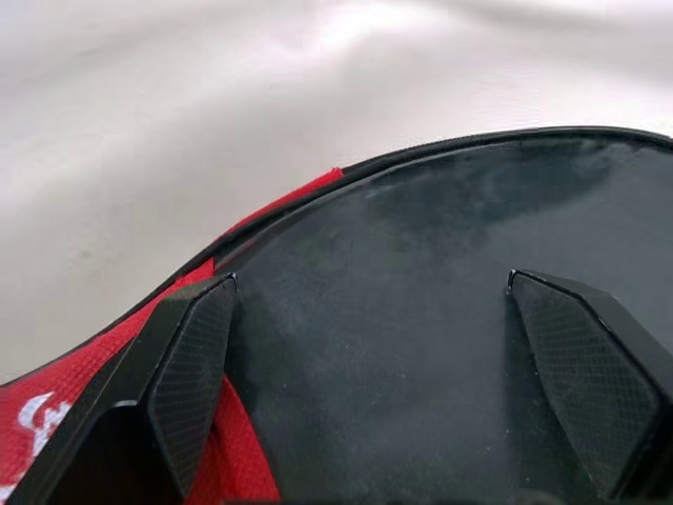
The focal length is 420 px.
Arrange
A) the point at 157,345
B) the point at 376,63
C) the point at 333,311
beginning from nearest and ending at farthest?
1. the point at 157,345
2. the point at 333,311
3. the point at 376,63

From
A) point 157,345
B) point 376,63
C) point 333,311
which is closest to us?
point 157,345

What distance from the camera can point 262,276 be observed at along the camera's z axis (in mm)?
110

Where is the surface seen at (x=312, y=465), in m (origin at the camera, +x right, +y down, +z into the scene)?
(-0.004, 0.043, 0.082)

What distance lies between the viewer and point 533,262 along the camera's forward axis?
11.5cm

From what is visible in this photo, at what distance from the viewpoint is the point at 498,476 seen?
0.083 m

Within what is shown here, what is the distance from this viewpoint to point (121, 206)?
0.139 meters

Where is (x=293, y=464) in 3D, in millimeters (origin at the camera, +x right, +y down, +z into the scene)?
(-7, 42, 82)

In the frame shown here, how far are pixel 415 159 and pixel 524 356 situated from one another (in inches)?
2.74

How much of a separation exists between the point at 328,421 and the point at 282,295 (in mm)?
33

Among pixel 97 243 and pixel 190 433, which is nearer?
pixel 190 433

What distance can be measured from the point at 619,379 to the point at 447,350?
0.038 m

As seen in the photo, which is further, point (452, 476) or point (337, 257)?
point (337, 257)

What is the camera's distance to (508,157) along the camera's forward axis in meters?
0.135

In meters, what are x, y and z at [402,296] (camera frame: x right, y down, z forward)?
(0.018, 0.011, 0.107)

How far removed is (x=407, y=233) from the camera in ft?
0.388

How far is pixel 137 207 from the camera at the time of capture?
0.139 meters

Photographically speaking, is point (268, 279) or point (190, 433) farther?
point (268, 279)

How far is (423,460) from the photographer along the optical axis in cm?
8.5

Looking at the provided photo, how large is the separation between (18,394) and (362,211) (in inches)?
3.62

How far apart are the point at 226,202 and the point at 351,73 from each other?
9.3 cm

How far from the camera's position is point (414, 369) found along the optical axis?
0.096 metres

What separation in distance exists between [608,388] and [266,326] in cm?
7.0
